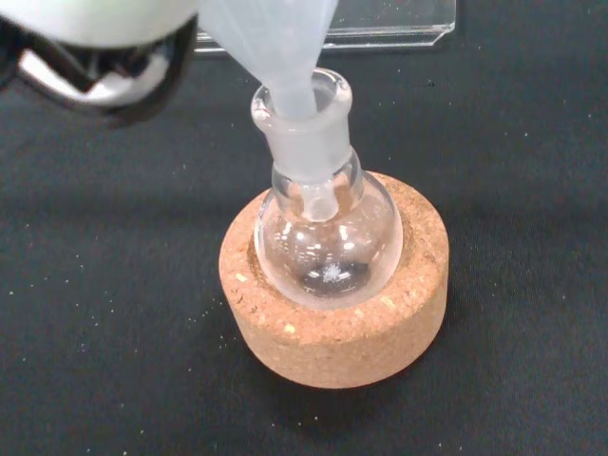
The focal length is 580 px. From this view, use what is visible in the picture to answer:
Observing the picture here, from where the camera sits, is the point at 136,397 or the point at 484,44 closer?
the point at 136,397

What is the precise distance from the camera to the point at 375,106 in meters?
0.30

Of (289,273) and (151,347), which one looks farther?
(151,347)

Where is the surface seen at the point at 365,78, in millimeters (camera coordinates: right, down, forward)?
(32, -83, 318)

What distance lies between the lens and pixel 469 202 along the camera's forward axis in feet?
0.80

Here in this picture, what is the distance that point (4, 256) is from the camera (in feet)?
0.85

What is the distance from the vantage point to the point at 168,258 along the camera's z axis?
0.25m

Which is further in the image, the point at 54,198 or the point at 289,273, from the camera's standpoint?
the point at 54,198

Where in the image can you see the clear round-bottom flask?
(328, 233)

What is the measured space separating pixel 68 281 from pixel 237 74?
0.516 ft

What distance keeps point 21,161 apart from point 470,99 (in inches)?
9.23

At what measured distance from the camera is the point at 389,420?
18.5 centimetres

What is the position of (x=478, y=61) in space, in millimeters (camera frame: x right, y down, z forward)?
(92, -90, 314)

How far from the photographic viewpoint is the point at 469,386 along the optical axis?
19.0cm

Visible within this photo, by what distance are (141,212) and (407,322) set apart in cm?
14.5

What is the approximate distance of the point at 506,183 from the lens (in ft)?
0.82

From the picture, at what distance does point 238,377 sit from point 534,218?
13.2cm

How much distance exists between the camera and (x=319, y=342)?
0.572ft
